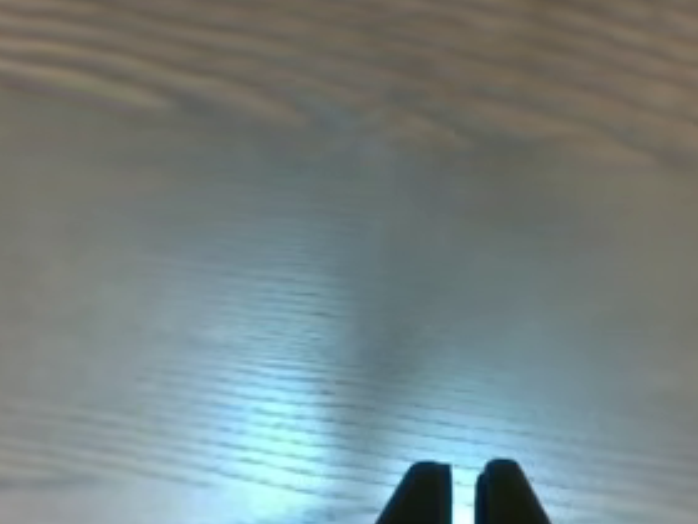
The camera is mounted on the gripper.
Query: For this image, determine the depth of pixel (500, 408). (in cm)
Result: 39.4
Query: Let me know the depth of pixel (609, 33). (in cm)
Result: 35.1
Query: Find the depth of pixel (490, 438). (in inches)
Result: 15.6
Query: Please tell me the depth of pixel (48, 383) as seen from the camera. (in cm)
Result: 40.4
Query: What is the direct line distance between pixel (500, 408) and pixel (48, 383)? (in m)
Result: 0.214
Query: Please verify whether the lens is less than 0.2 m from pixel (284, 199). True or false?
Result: False
